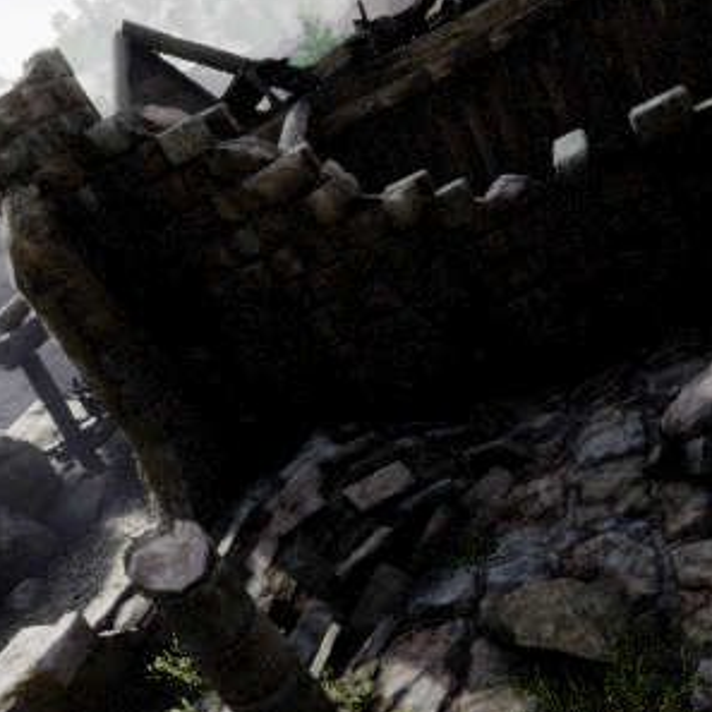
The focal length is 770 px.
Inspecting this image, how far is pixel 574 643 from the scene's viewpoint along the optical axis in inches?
201

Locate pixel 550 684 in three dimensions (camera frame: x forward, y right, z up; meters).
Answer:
(5.19, 1.42, -2.40)

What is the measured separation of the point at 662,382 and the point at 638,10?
7.94 meters

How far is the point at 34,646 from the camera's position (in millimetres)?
7111

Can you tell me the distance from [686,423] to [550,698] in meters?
3.11

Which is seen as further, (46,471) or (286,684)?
(46,471)

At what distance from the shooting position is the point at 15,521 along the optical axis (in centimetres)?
1401

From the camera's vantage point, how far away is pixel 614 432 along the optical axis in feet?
24.9

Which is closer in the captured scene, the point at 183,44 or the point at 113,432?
the point at 113,432

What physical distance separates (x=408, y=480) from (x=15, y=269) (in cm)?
494

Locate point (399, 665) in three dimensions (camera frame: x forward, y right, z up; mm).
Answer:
(6164, 373, -2642)

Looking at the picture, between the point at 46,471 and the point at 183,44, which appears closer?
the point at 46,471

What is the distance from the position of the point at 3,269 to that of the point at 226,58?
1451 cm

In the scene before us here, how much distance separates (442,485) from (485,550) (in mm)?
972

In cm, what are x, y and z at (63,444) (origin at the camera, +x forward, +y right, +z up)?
(1620, -596, -196)

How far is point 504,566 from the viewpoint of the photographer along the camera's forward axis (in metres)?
6.62

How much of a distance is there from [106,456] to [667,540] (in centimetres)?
1367

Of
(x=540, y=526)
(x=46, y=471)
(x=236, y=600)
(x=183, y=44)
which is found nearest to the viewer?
(x=236, y=600)

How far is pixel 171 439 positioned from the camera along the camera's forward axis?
368 inches

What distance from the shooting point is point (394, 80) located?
14.4 m

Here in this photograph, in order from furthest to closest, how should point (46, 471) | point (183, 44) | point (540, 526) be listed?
point (183, 44) → point (46, 471) → point (540, 526)

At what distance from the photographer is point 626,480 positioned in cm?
680

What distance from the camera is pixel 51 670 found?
263 inches
